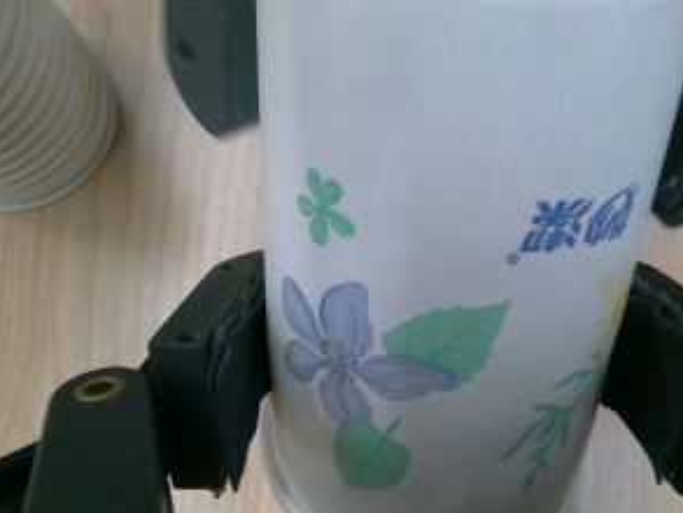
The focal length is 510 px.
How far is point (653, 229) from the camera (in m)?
0.193
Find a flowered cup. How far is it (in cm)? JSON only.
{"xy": [469, 115], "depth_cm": 5.4}
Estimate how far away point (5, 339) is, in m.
0.172
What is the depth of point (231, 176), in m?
0.185
